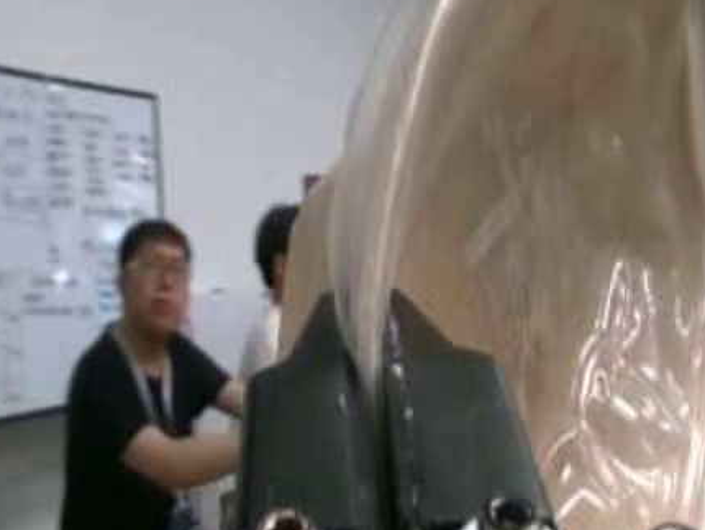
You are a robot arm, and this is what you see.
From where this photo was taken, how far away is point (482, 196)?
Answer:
7.7 inches.
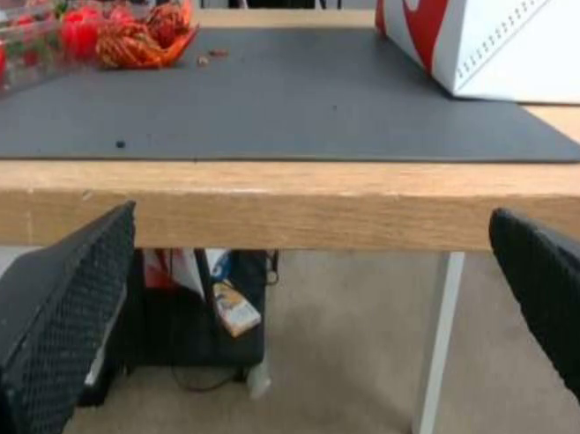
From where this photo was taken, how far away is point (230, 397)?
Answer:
45.6 inches.
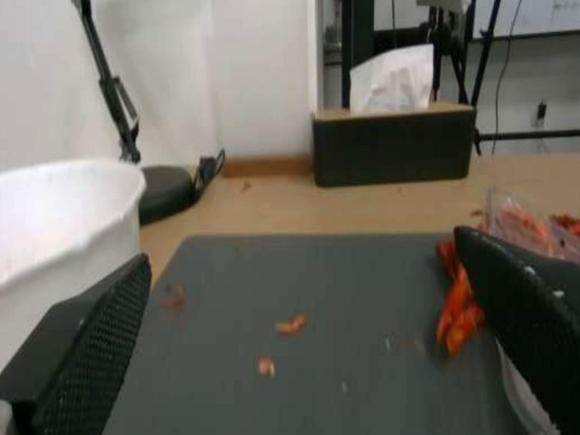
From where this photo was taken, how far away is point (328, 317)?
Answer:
12.5 inches.
